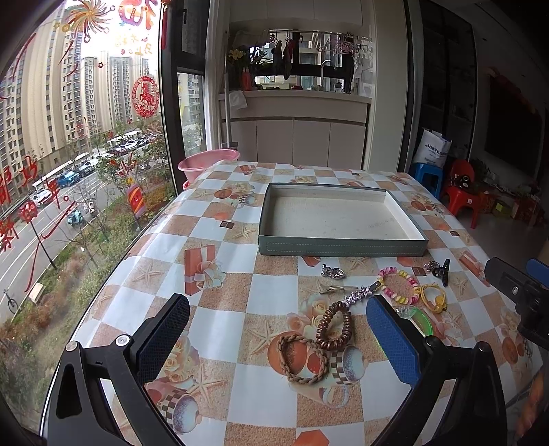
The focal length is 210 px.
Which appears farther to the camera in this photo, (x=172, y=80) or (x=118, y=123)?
(x=172, y=80)

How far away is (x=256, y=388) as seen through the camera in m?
0.16

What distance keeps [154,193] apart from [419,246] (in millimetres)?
1270

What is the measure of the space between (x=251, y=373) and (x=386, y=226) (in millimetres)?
357

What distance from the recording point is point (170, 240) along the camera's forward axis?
0.34 metres

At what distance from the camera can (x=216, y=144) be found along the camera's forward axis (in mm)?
1576

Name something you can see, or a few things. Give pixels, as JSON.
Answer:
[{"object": "green bangle", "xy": [421, 321]}]

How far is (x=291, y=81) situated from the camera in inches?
64.83

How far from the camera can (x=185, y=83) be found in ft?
3.60

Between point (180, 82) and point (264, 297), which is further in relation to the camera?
point (180, 82)

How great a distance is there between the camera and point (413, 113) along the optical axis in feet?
3.75

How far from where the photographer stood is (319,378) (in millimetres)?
170

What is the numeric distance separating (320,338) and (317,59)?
229.4cm

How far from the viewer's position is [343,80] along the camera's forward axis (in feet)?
5.38

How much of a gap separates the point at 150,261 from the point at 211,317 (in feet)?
0.48

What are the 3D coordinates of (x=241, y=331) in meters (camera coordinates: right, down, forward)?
(-0.039, 0.108, 0.219)

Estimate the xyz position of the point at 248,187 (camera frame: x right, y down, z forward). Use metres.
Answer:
(-0.072, -0.121, 0.528)
